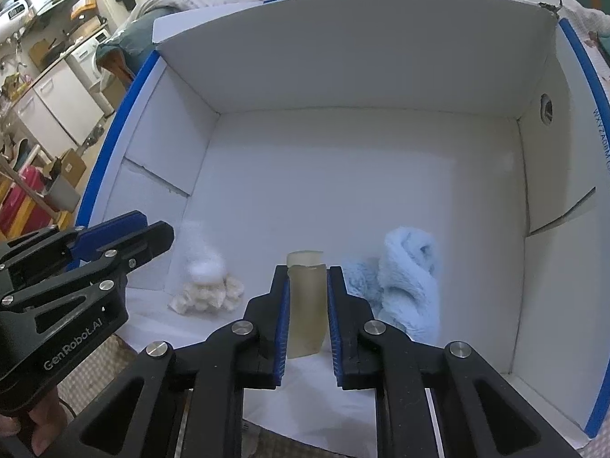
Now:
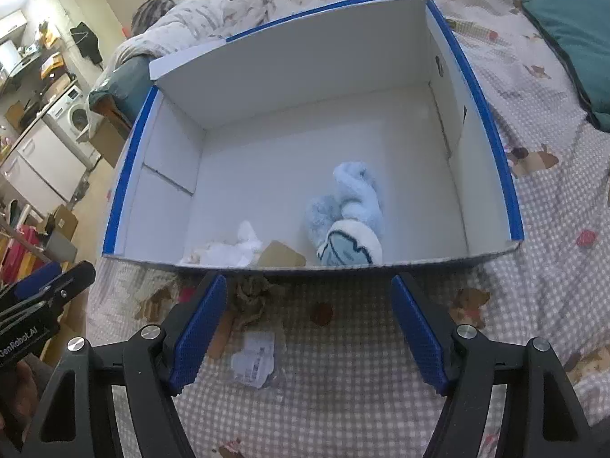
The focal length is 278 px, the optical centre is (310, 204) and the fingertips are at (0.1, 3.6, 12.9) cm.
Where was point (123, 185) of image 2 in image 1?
[98, 176]
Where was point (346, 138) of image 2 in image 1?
[402, 173]
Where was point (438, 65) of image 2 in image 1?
[541, 106]
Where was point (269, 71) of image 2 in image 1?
[314, 55]
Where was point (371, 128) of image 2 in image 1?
[435, 167]
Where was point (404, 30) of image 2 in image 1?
[516, 46]
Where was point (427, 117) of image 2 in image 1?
[511, 171]
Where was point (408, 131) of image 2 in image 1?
[484, 183]
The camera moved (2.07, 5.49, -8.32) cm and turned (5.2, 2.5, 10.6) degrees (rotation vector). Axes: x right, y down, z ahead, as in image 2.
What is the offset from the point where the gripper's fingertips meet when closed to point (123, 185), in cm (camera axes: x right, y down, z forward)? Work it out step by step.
Same point in image 1: (98, 176)
Lens distortion: too large to triangulate
Depth ≈ 24.8 cm
Right of the camera ≈ -20.0 cm
Down from the camera ≈ -2.1 cm
Offset = (right, down, depth) - fingertips = (-20.0, -2.1, 24.8) - (0.1, 3.6, 12.9) = (-20.1, -5.7, 11.9) cm
Between the fingers? no
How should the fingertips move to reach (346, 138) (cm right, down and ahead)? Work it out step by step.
Same point in image 1: (402, 173)
Lens distortion: small
Corrected for the turn = (402, 173) rotated by (-5.2, -2.5, -10.6) degrees = (383, 184)
Shift in y = 184 - 138 = 46 px
Pixels from centre = 184 - 204 = -20 px
Depth = (focal length × move down - pixels from centre × move ahead) / shift = (278 × 5.49 - (-20) × (-8.32)) / 46 = (1526.22 - 166.4) / 46 = 1359.82 / 46 = 29.6 cm
Right of the camera ≈ 4.0 cm
Down from the camera ≈ -7.3 cm
Offset = (right, down, depth) - fingertips = (4.0, -7.3, 29.6) - (0.1, 3.6, 12.9) = (3.9, -10.9, 16.7) cm
Between the fingers? no
